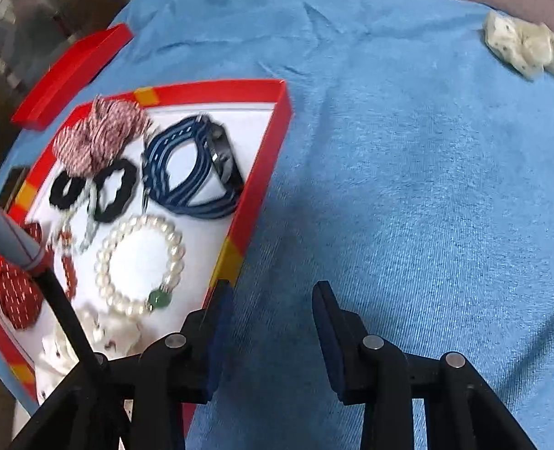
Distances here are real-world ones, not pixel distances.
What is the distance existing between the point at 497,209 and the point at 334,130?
0.117 meters

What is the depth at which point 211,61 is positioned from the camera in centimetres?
24.8

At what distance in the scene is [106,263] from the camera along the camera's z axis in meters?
0.162

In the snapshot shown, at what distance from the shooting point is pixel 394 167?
15.4 cm

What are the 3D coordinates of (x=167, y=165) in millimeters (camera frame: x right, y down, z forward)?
(-77, -41, 184)

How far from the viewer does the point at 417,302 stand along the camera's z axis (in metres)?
0.122

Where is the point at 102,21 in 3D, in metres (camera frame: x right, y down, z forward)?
(-0.622, -0.725, 0.653)

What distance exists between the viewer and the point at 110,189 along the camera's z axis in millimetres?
194

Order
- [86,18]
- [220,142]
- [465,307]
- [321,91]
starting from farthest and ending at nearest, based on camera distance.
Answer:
1. [86,18]
2. [321,91]
3. [220,142]
4. [465,307]

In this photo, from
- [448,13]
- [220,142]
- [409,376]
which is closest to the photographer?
[409,376]

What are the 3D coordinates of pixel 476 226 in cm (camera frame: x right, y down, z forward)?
(11.1, 0.2, 12.7)

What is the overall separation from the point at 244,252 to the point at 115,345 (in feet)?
0.321

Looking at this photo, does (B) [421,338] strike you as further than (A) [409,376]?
Yes

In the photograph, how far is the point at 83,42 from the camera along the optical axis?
404 millimetres

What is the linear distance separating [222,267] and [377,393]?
0.093 m

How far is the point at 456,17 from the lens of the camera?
210 mm

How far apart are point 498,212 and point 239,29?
1.025 ft

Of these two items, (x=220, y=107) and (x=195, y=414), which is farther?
(x=220, y=107)

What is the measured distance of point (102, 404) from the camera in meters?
0.049

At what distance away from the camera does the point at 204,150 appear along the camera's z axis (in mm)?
170

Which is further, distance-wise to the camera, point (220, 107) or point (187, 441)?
point (220, 107)

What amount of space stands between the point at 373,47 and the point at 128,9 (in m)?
0.522

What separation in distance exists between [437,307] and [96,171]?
0.846ft
